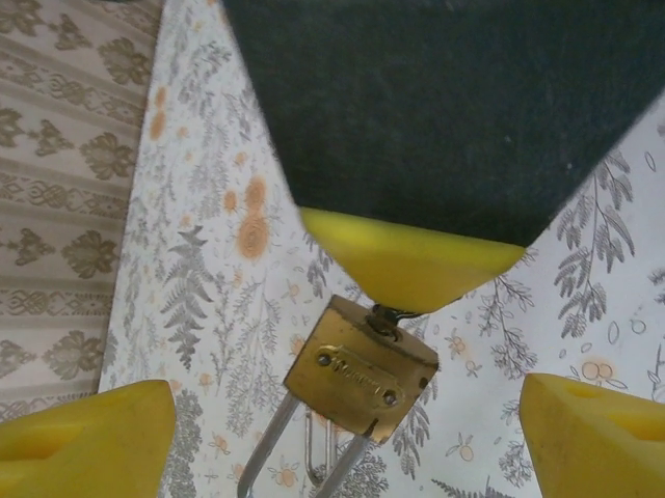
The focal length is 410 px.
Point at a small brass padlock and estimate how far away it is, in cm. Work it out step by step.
Location: (361, 372)
Edges: (289, 392), (378, 443)
Apparent span = sqrt((378 - 289)^2 + (443 - 392)^2) = 103 px
Actual span: about 2.5 cm
Distance = focal length * actual span / apparent span = 410 * 2.5 / 103 = 10.0 cm
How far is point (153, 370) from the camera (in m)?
0.47
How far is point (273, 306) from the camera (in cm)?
36.1
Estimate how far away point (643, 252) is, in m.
0.20
